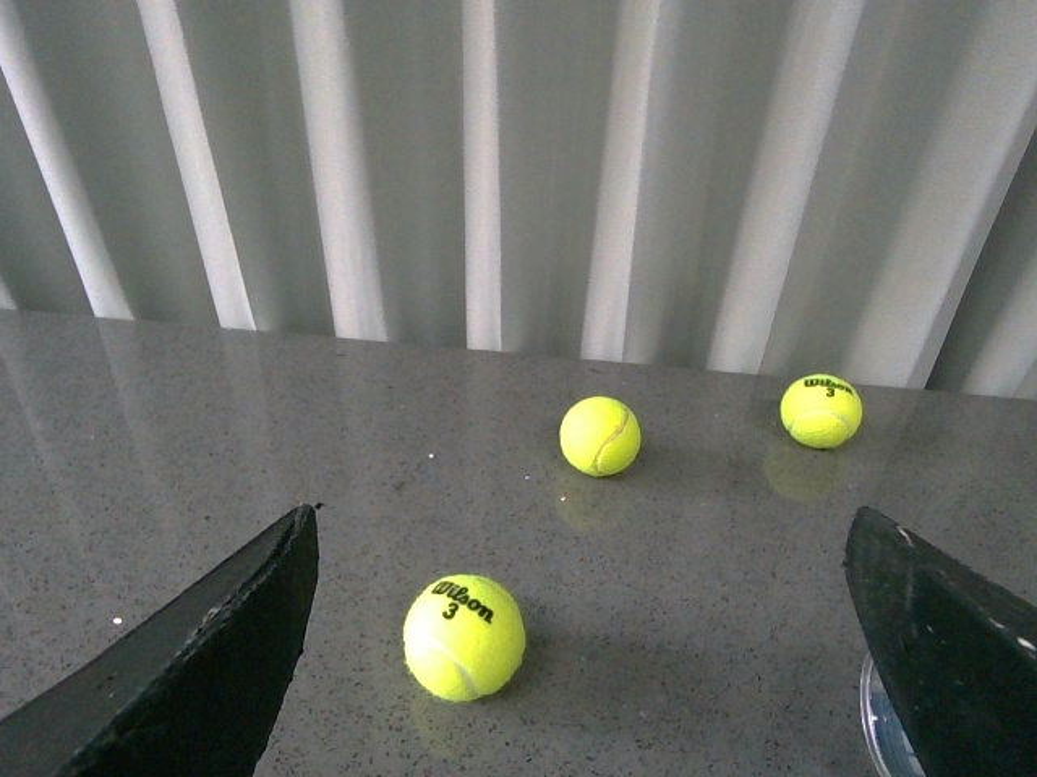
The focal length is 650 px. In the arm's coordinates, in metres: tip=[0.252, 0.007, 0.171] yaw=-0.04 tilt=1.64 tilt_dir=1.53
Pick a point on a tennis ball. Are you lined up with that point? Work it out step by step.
Tennis ball: pixel (462, 627)
Where the gripper would land if it went straight down: below the image
Gap right in the image ≈ -0.032 m
Gap up in the image ≈ 0.172 m
Image right, in the arm's axes = (cos(yaw), sin(yaw)) = (cos(-0.04), sin(-0.04)) = (0.999, -0.040)
Image up, in the arm's axes = (-sin(yaw), cos(yaw)) = (0.040, 0.999)
Move = gap right · image right + gap up · image up = -0.032 · (0.999, -0.040) + 0.172 · (0.040, 0.999) = (-0.025, 0.173) m
Goal = tip + move = (0.252, 0.007) + (-0.025, 0.173) = (0.227, 0.180) m
Length of the move = √((-0.025)² + 0.173²) = 0.175 m
Lined up (within 0.02 m)? 0.175 ≥ 0.02, so no
